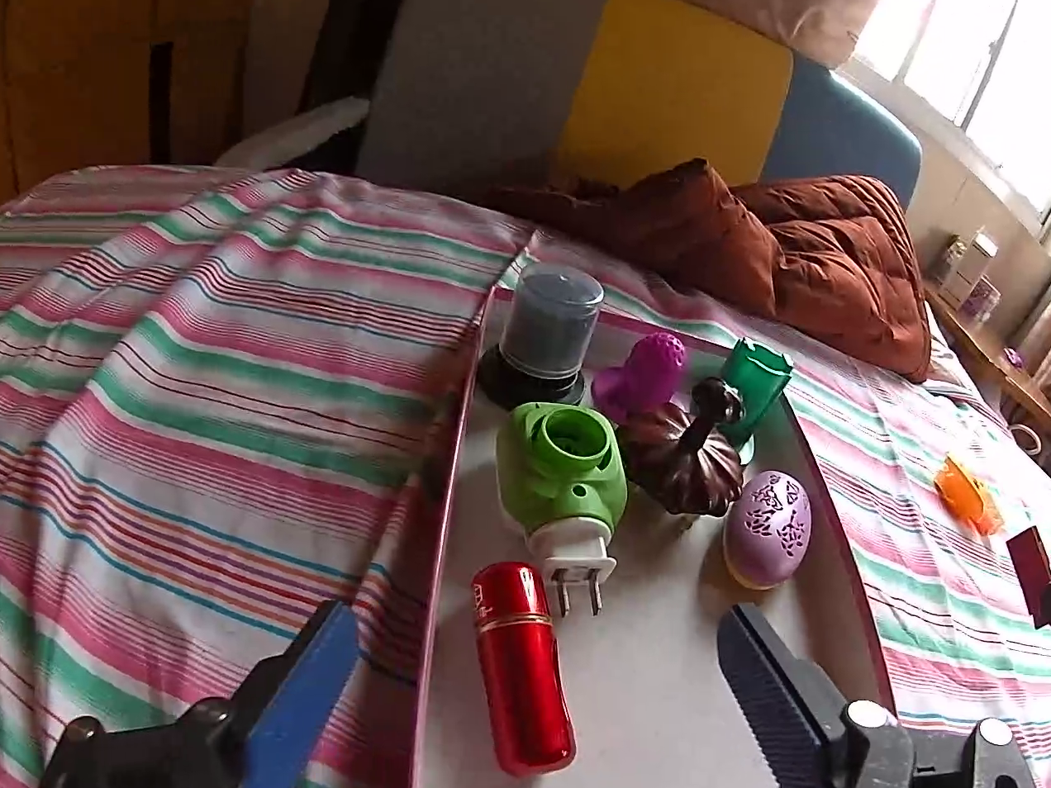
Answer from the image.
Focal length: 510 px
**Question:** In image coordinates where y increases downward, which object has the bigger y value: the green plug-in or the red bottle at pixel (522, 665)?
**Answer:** the red bottle

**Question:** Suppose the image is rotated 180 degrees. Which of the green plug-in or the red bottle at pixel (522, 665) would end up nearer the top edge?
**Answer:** the red bottle

